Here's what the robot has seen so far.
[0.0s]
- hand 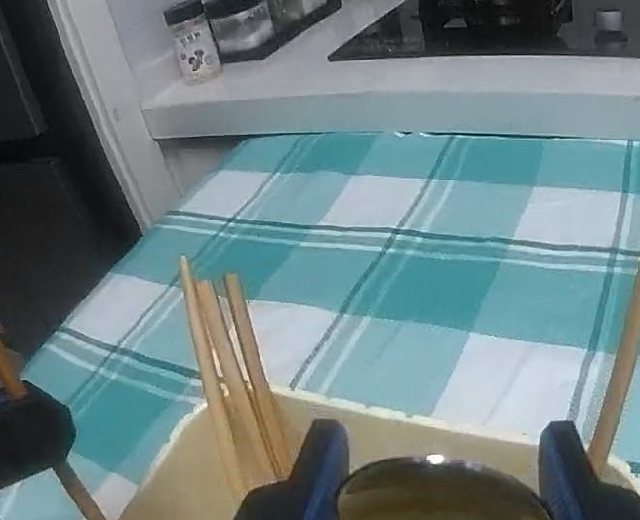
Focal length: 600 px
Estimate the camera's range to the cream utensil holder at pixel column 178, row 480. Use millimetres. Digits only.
202
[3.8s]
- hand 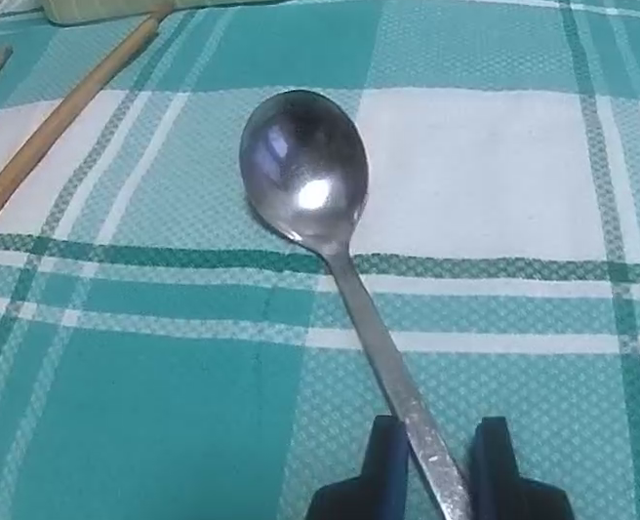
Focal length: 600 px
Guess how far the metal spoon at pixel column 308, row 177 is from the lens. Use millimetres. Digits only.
164
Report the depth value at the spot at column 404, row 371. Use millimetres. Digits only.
137
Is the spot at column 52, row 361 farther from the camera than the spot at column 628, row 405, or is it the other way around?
spot at column 52, row 361
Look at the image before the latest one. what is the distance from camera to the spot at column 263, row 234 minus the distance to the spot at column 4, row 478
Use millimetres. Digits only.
417
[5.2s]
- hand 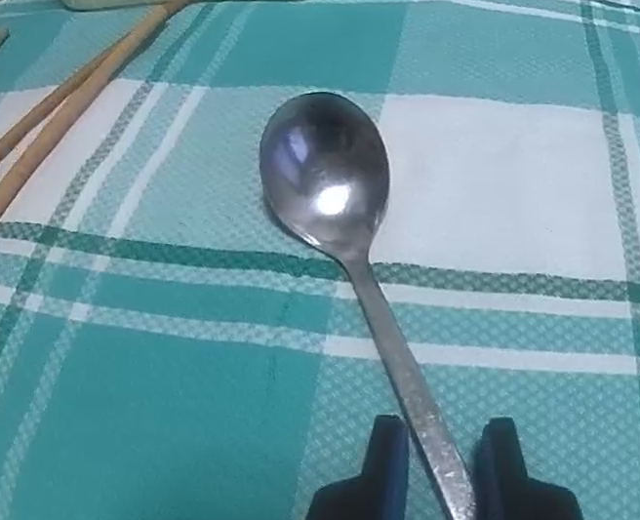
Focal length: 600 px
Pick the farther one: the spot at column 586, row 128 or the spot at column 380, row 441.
spot at column 586, row 128
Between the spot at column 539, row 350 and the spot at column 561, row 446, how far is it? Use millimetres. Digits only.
25
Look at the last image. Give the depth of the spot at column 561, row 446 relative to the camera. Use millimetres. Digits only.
120
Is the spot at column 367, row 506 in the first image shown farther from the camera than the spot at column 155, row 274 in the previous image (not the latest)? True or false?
false
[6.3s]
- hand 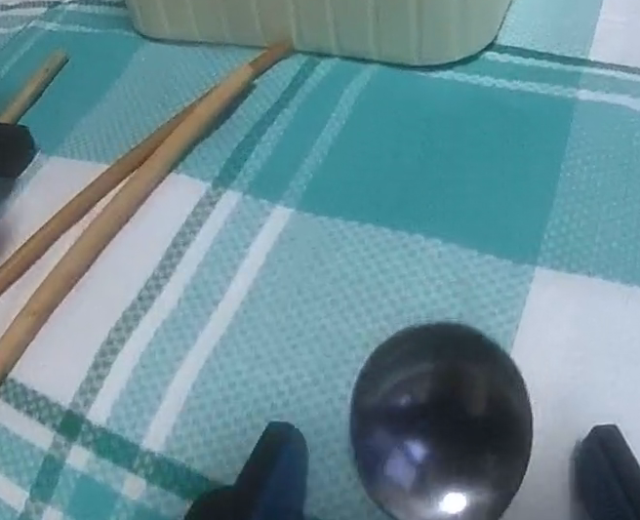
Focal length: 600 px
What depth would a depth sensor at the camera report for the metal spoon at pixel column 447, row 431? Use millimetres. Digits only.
102
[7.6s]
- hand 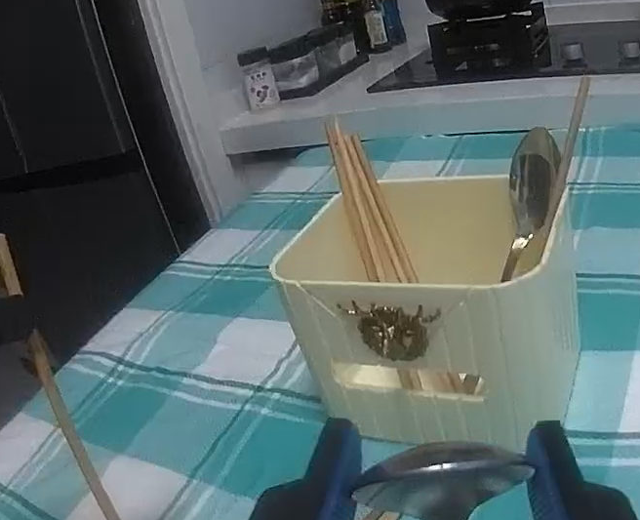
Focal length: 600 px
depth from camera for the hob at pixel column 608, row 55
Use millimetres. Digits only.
810
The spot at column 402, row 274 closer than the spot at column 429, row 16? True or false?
true
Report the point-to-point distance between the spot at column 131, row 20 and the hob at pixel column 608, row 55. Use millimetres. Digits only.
764
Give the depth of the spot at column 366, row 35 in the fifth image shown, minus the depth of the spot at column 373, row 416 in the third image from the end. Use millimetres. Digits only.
1141
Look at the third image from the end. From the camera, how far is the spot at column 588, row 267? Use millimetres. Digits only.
150
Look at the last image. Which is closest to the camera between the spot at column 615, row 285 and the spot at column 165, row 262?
spot at column 615, row 285
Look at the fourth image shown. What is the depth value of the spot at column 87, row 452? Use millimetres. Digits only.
131
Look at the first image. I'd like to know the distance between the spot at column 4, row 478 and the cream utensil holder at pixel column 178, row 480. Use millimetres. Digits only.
86
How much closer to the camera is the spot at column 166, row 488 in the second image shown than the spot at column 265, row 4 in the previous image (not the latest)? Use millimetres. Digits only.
74
